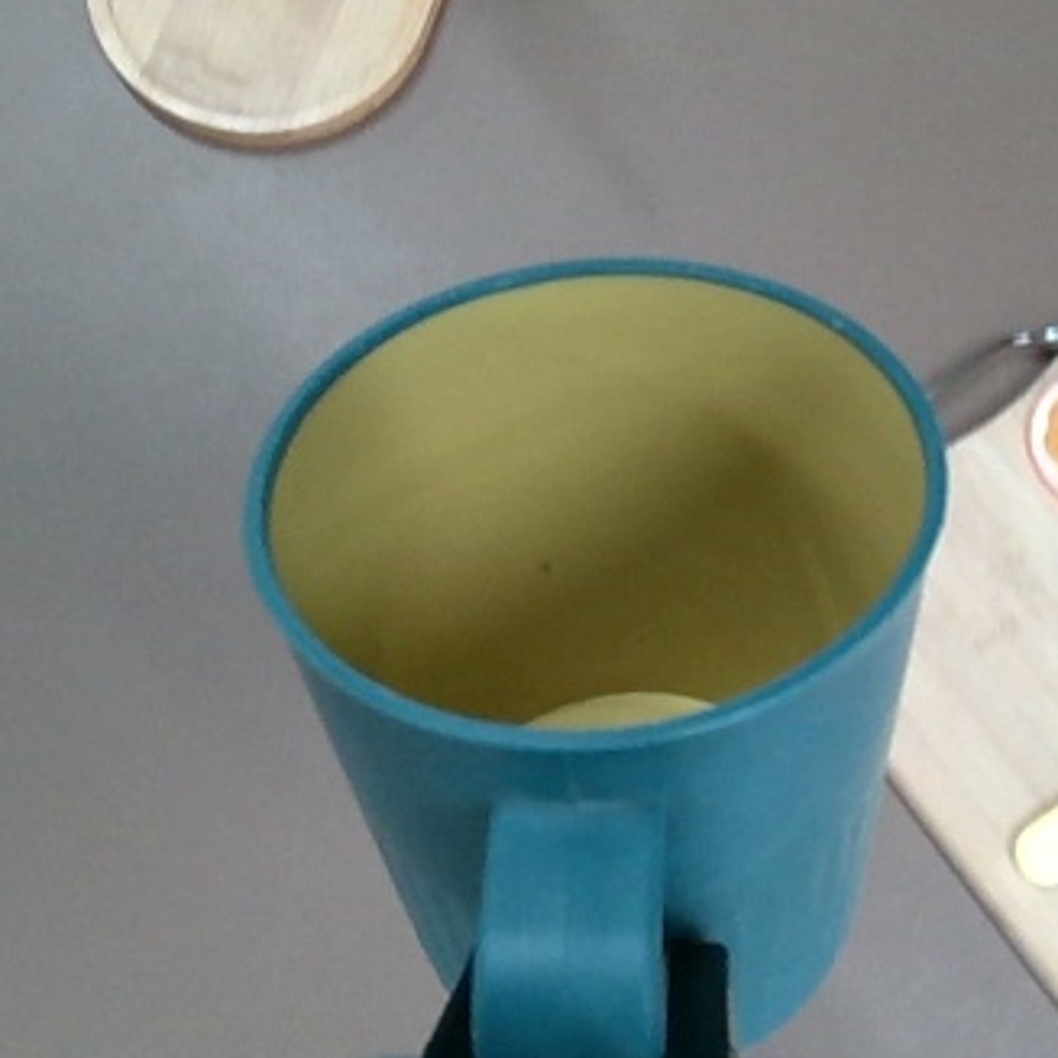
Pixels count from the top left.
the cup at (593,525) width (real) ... 67 millimeters.
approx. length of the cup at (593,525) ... 106 millimeters.
